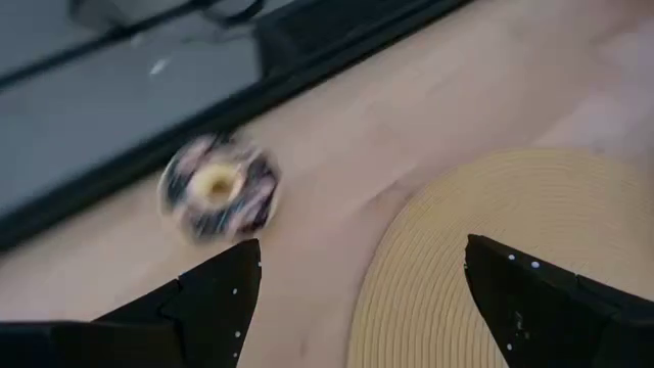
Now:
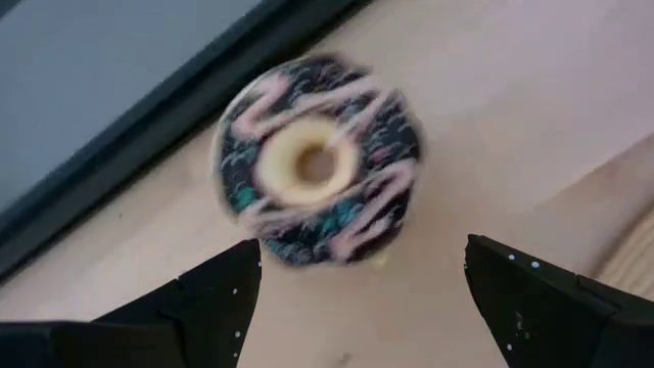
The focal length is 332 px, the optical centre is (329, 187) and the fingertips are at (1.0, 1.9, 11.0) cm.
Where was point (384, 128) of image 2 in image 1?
[257, 168]
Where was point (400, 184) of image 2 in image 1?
[264, 192]
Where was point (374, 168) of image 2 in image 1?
[252, 185]
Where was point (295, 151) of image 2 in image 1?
[210, 180]
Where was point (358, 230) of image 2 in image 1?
[242, 215]
